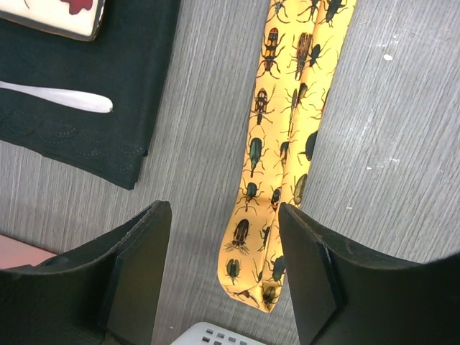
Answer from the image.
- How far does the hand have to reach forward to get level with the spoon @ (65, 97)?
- 5.3 in
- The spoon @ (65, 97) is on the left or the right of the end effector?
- Left
